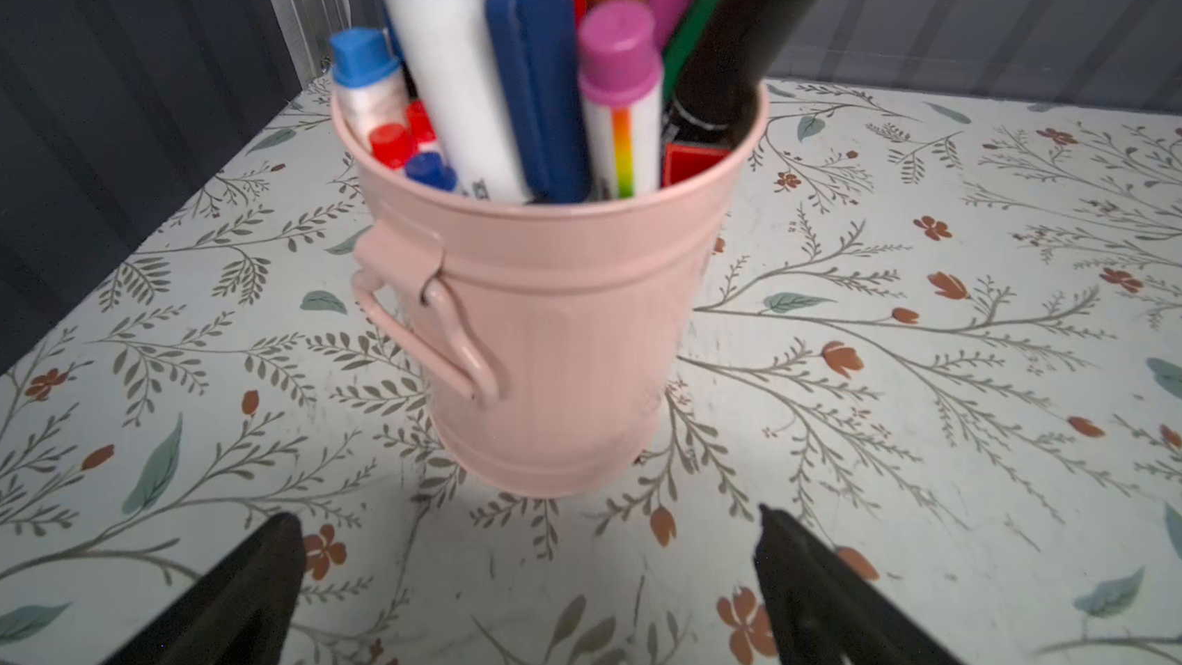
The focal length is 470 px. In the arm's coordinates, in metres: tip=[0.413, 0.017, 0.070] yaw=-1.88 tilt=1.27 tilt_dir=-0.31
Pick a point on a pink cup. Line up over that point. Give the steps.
Pink cup: at (548, 296)
Going straight down, the gripper lands at: (525, 607)
Error right in the picture ≈ 0.003 m
Error up in the picture ≈ 0.025 m
Picture right, in the arm's axes = (cos(yaw), sin(yaw)) = (cos(-1.88), sin(-1.88)) = (-0.304, -0.953)
Picture up, in the arm's axes = (-sin(yaw), cos(yaw)) = (0.953, -0.304)
Move = error right · picture right + error up · picture up = 0.003 · (-0.304, -0.953) + 0.025 · (0.953, -0.304) = (0.023, -0.010) m
Target = tip + move = (0.413, 0.017) + (0.023, -0.010) = (0.436, 0.007) m
Distance to move = √(0.023² + (-0.010)²) = 0.025 m
Lined up already (within 0.02 m)? 0.025 ≥ 0.02, so no
